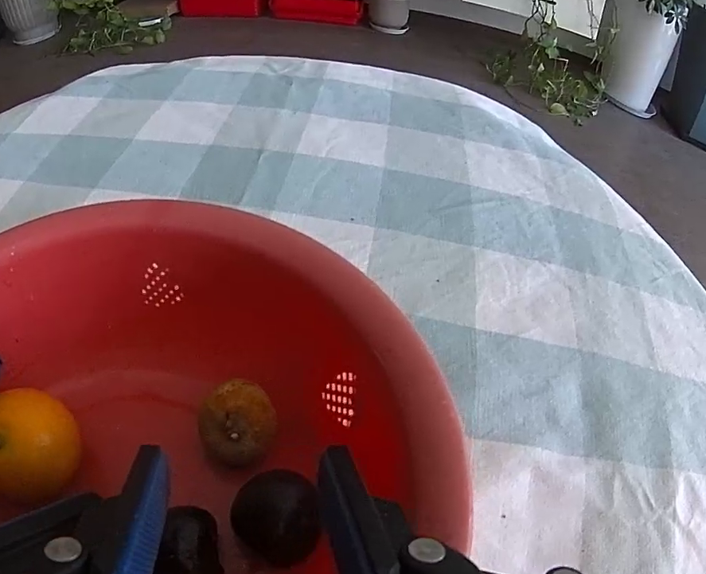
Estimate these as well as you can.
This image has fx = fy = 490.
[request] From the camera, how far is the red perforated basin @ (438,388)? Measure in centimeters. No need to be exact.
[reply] About 13 cm.
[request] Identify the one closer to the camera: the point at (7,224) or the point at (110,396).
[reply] The point at (110,396) is in front.
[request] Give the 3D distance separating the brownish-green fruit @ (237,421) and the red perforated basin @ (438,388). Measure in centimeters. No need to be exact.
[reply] roughly 6 cm
